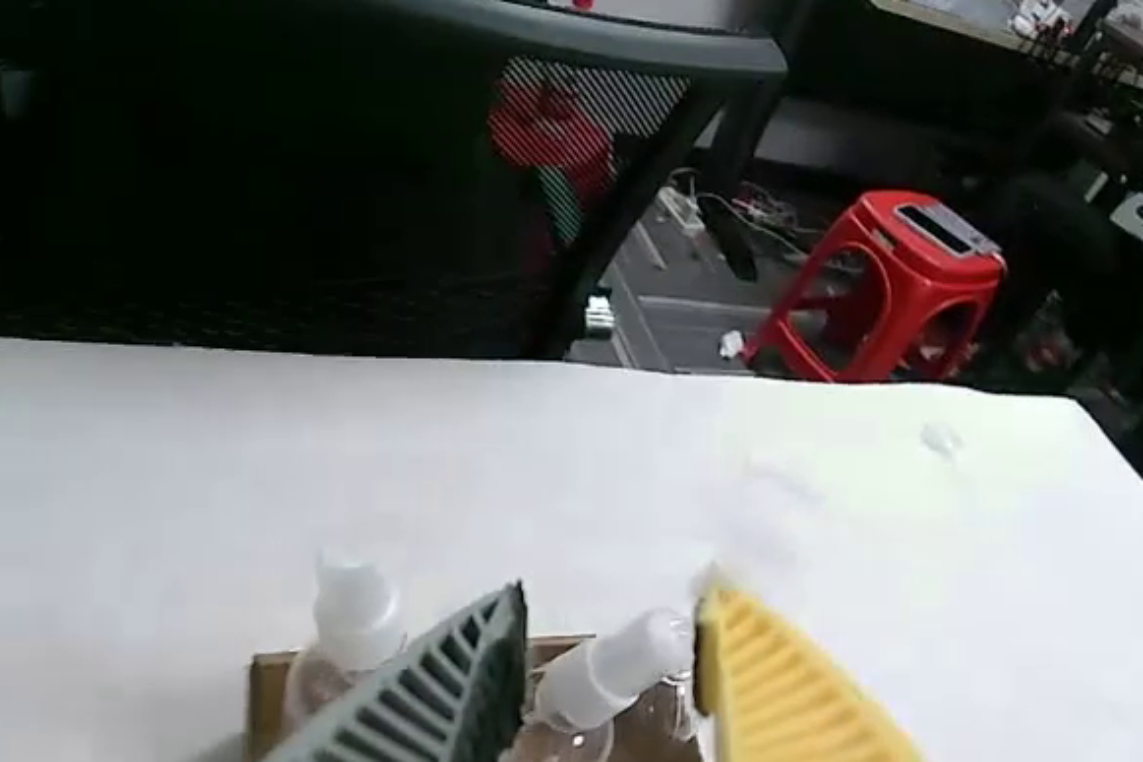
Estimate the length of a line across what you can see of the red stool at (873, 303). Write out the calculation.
Actual size ≈ 37.4 cm
Edges: (808, 257), (957, 363)
Apparent size = sqrt((957 - 808)^2 + (363 - 257)^2) = 183 px
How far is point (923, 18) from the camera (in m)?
1.822
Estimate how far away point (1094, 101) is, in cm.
187.6
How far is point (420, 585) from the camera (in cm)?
40.1
